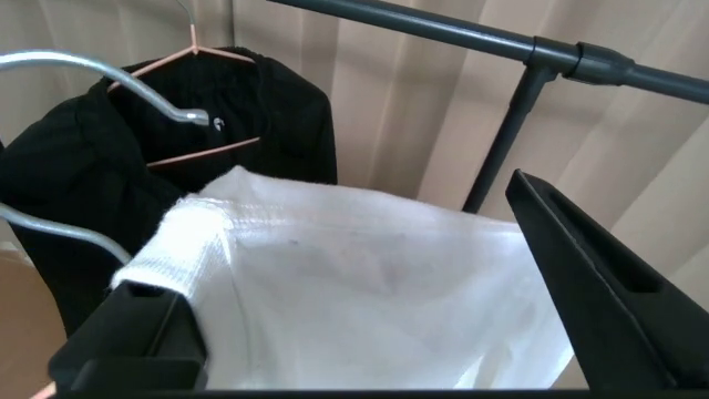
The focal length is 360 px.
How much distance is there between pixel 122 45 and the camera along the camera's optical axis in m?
0.614

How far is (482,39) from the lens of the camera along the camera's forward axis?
0.302 meters

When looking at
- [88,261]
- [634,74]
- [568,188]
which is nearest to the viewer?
[634,74]

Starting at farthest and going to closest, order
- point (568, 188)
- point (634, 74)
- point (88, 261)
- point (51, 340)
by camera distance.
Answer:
point (51, 340)
point (568, 188)
point (88, 261)
point (634, 74)

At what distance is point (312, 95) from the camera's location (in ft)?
1.662

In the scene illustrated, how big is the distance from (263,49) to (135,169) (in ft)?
1.006

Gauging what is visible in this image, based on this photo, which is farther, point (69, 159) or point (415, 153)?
point (415, 153)

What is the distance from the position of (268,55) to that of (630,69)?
19.39 inches

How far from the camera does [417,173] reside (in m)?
0.695

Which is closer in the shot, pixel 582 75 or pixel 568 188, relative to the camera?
pixel 582 75

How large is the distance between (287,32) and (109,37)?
1.078 ft

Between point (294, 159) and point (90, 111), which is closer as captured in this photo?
point (90, 111)

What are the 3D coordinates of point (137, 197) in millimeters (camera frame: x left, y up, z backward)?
(250, 4, -411)

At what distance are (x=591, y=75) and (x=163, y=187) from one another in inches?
17.50

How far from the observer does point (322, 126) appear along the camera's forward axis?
543 mm

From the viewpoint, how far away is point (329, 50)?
56.1cm

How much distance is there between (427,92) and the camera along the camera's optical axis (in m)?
0.586

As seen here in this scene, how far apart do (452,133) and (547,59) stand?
1.022 ft

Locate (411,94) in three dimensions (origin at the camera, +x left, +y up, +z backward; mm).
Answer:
(-101, 179, -592)

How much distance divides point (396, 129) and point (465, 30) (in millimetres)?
342

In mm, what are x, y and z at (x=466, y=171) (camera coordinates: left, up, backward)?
(-214, 56, -654)

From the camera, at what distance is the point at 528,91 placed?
333mm

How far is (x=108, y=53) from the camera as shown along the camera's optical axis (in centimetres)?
62.8
